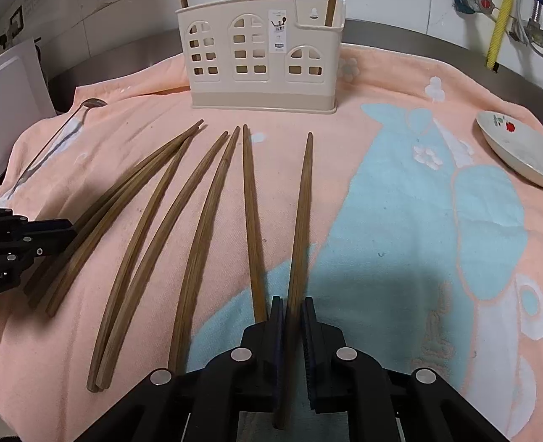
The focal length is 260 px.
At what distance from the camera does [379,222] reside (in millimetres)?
161

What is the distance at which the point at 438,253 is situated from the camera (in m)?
0.14

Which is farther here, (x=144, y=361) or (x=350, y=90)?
(x=350, y=90)

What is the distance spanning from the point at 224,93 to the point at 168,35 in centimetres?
20.7

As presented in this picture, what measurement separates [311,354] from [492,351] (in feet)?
0.38

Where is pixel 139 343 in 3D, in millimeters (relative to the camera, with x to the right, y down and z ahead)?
(-71, 63, 113)

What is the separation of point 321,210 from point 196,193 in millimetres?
94

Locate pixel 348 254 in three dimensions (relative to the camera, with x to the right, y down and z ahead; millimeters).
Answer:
(45, 19, 146)

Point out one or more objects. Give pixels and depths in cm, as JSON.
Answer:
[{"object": "single wooden chopstick", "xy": [301, 223], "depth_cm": 16.2}, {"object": "cream utensil holder", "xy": [262, 59], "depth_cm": 24.7}]

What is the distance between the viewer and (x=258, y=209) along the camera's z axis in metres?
0.17

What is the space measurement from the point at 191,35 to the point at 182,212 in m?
0.23

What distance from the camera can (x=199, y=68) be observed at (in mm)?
276

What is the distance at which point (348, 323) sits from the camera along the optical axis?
117 millimetres

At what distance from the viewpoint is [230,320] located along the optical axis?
4.82 inches

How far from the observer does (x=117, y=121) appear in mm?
319

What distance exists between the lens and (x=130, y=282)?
14.0cm

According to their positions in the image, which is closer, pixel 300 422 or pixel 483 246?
pixel 300 422
